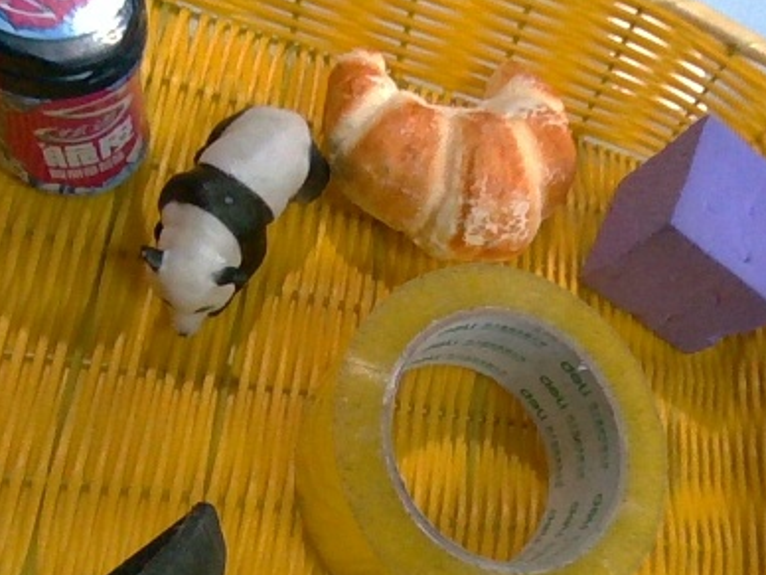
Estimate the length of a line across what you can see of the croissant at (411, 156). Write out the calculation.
Physical size ≈ 9.0 cm
Edges: (325, 147), (573, 174)
Size in pixels = √((573 − 325)² + (174 − 147)²) = 249 px
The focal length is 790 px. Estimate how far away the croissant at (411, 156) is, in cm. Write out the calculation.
Depth = focal length × physical size / size in pixels = 790 × 9.0 / 249 = 28.6 cm
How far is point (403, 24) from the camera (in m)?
0.307
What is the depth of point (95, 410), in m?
0.239
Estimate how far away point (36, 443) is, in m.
0.229
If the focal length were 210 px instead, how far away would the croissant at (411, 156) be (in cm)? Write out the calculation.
Depth = focal length × physical size / size in pixels = 210 × 9.0 / 249 = 7.6 cm
